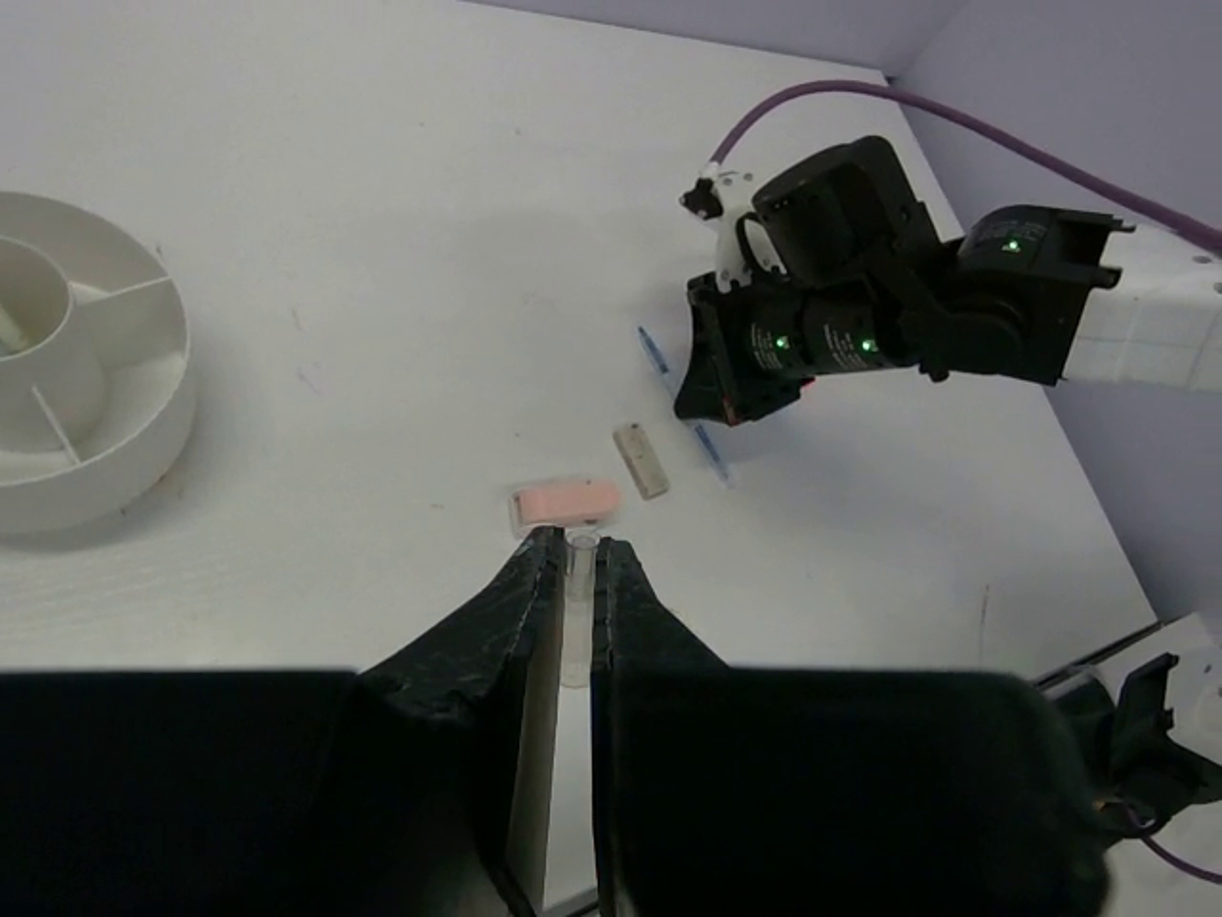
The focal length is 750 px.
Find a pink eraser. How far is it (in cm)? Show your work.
Pixel: (583, 501)
Opposite edges: (512, 509), (620, 498)
Apparent span = √((620 - 512)² + (509 - 498)²) = 109 px
True span ≈ 6.9 cm
Depth = focal length × true span / apparent span = 750 × 6.9 / 109 = 47.5 cm
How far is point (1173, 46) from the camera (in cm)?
68.9
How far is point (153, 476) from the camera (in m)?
0.383
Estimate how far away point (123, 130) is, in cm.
47.9
